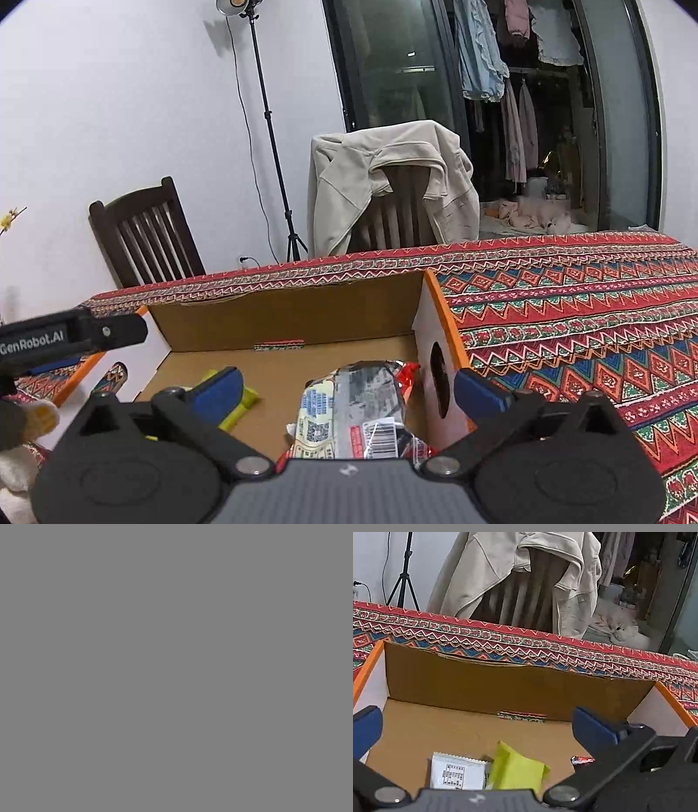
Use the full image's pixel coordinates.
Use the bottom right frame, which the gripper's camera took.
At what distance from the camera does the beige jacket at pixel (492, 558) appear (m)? It's about 0.960 m away.
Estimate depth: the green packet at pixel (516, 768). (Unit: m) 0.232 m from the camera.
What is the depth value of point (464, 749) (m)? About 0.276 m.
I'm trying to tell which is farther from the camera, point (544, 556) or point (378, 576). Point (378, 576), it's more distant.
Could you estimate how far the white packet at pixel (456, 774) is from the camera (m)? Roughly 0.233 m from the viewpoint.
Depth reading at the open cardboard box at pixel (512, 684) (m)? It's 0.311 m away.
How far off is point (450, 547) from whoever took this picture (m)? Depth: 1.566 m.
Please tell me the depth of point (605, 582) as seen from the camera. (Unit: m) Roughly 3.025 m from the viewpoint.
